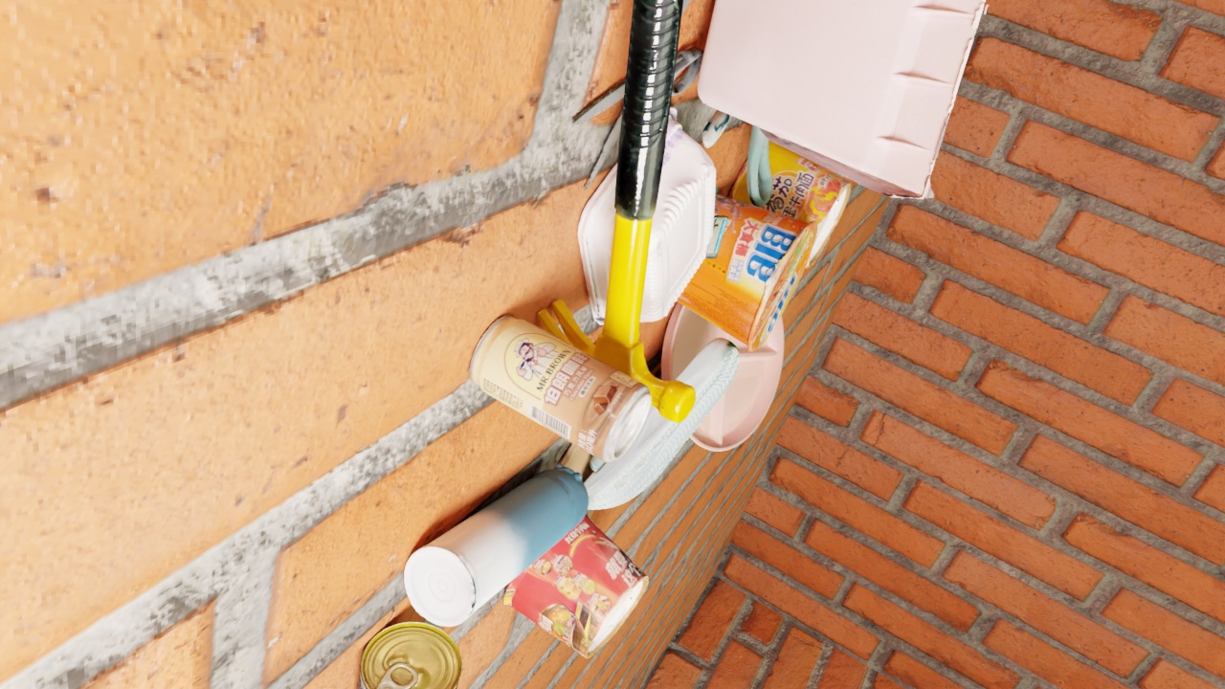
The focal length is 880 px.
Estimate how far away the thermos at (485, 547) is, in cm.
74.7
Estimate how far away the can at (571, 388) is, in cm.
59.9
